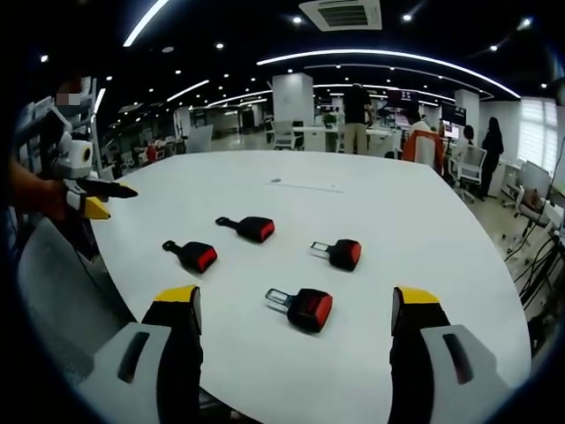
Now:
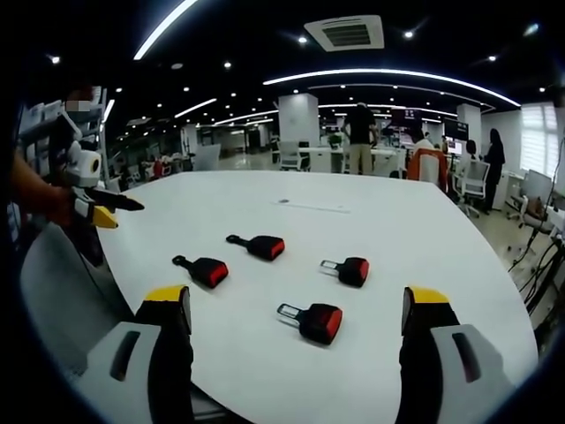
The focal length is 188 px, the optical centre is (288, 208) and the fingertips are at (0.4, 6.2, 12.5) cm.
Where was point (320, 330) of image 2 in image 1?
[308, 317]
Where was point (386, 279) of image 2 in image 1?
[378, 263]
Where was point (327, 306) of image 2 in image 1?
[316, 292]
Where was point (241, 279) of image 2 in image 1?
[230, 263]
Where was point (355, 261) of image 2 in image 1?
[346, 243]
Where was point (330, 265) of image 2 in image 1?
[321, 247]
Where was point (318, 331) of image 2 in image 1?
[307, 318]
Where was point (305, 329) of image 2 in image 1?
[293, 315]
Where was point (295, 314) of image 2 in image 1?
[283, 299]
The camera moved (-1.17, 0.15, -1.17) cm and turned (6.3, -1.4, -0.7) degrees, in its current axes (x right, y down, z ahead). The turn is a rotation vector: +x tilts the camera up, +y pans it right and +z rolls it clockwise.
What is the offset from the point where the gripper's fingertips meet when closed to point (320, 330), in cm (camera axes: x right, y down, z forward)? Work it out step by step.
In image 1: (308, 317)
Lens distortion: too large to triangulate
Estimated depth: about 18.5 cm
Right of the camera: about 3.8 cm
Down from the camera: about 14.5 cm
From the fingertips = (right, down, depth) - fingertips = (3.8, 14.5, 18.5) - (0.4, 6.2, 12.5) = (3.4, 8.3, 6.0) cm
Would closing now pinch that exact spot? no
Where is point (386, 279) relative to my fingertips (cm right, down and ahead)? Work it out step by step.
In image 1: (378, 263)
Lens distortion: too large to triangulate
Estimated depth: about 28.4 cm
Right of the camera: about 17.5 cm
Down from the camera: about 12.8 cm
From the fingertips = (right, down, depth) - fingertips = (17.5, 12.8, 28.4) - (0.4, 6.2, 12.5) = (17.1, 6.6, 15.9) cm
Would closing now pinch that exact spot? no
